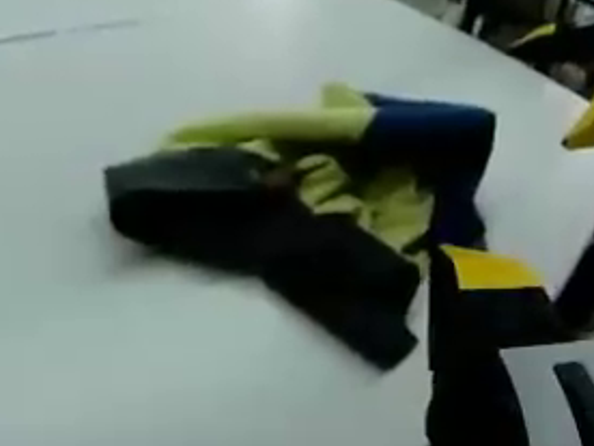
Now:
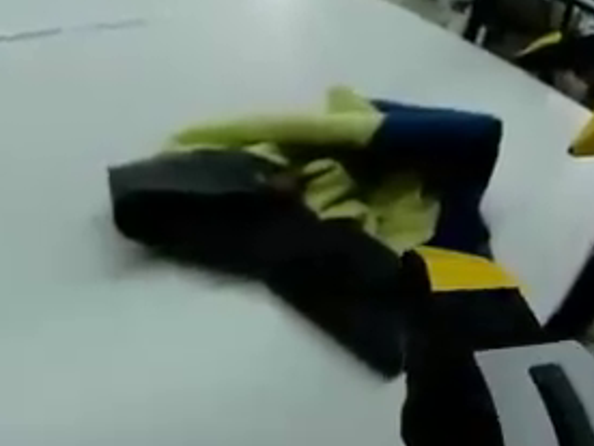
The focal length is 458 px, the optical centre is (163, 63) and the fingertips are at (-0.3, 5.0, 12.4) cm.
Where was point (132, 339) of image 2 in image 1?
[126, 336]
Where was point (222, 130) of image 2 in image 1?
[218, 128]
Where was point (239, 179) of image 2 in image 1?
[234, 177]
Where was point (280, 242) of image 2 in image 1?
[276, 238]
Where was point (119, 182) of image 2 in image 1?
[115, 181]
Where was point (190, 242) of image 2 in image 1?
[186, 240]
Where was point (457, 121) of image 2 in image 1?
[450, 115]
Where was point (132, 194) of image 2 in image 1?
[128, 194]
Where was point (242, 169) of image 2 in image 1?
[236, 167]
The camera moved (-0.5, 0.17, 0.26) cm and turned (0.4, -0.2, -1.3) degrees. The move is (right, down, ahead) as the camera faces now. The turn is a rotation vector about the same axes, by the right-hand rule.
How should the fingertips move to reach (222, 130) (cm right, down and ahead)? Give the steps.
Same point in image 1: (218, 128)
Lens distortion: small
Without the rotation = (218, 128) rotated by (-0.4, 0.2, 1.3) degrees = (218, 133)
Shift in x = 218 - 222 = -4 px, too small to triangulate
Estimated depth ≈ 33.5 cm
Right of the camera = (x - centre x) · depth / focal length = (222 - 163) · 33.5 / 458 = 4.3 cm
Down from the camera = (y - centre y) · depth / focal length = (130 - 63) · 33.5 / 458 = 4.9 cm
Offset = (right, down, depth) - fingertips = (4.3, 4.9, 33.5) - (-0.3, 5.0, 12.4) = (4.6, -0.1, 21.1) cm
Between the fingers? no
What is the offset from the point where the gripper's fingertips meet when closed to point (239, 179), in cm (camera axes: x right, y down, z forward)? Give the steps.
Same point in image 1: (234, 177)
Lens distortion: small
Without the rotation = (234, 177) rotated by (-0.4, 0.2, 1.3) degrees = (233, 182)
Shift in x = 233 - 239 = -6 px, too small to triangulate
Estimated depth ≈ 26.9 cm
Right of the camera ≈ 4.6 cm
Down from the camera ≈ 7.0 cm
Offset = (right, down, depth) - fingertips = (4.6, 7.0, 26.9) - (-0.3, 5.0, 12.4) = (4.9, 2.0, 14.5) cm
Between the fingers? no
